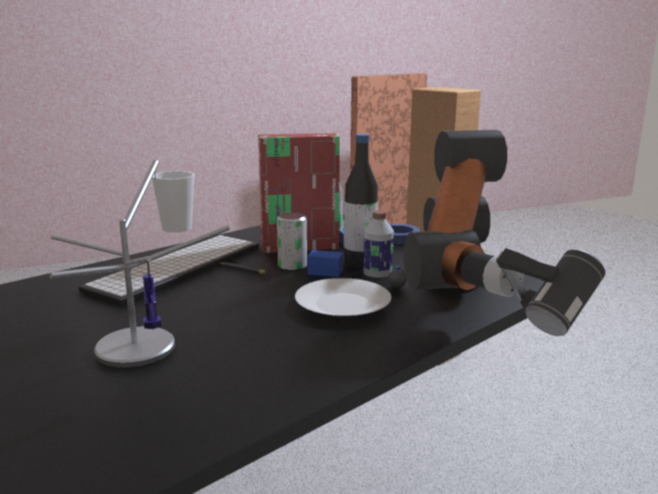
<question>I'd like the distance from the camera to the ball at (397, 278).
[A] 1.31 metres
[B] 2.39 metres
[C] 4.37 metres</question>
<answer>A</answer>
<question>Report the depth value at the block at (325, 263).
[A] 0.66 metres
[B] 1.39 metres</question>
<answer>B</answer>
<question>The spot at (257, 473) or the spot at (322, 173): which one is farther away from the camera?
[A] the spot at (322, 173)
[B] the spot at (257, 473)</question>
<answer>B</answer>
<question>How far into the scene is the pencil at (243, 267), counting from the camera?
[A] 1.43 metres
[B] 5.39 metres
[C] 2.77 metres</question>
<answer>A</answer>
